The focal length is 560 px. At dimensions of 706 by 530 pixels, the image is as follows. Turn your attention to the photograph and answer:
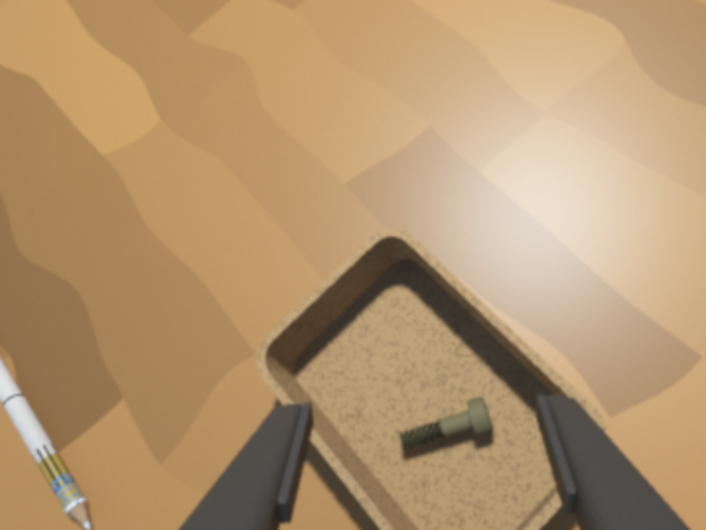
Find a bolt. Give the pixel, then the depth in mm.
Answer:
[450,426], 228 mm

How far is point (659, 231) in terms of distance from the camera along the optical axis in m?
0.240

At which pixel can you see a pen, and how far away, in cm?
(22,416), 29.6 cm

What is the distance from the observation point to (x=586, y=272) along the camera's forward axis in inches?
9.62

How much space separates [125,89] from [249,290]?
16.7 centimetres

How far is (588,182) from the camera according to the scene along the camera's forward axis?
25.7 centimetres

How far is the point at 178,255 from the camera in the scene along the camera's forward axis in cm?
31.1

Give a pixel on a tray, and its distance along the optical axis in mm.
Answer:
[417, 373], 250 mm

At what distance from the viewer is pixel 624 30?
0.277m

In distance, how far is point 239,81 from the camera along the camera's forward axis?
0.340 m

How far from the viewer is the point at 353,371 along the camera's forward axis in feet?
0.851

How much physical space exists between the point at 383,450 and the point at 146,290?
0.152 m

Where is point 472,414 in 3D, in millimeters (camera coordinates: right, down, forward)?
(49, 61, 223)

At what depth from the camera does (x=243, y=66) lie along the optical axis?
0.343 meters

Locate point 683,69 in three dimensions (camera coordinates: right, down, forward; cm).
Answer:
(16.9, -9.9, 26.0)
